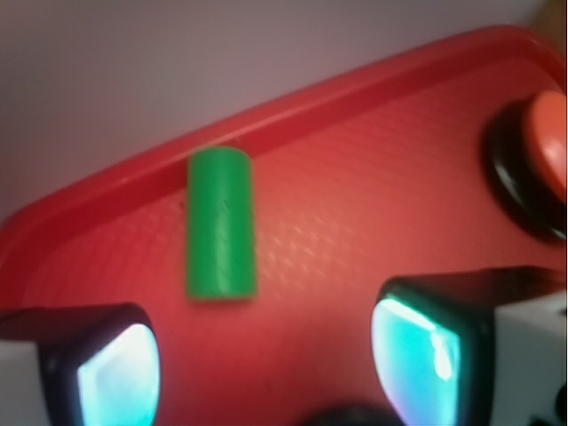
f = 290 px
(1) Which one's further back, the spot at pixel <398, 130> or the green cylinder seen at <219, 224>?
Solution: spot at pixel <398, 130>
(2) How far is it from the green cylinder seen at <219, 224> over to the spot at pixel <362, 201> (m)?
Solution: 0.079
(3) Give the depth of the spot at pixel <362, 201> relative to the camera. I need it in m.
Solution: 0.159
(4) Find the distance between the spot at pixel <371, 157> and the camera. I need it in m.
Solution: 0.167
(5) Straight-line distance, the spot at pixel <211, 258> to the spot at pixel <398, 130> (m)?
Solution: 0.132
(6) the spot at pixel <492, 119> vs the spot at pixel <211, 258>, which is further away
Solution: spot at pixel <492, 119>
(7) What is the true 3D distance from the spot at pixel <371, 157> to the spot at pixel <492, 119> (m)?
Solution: 0.090
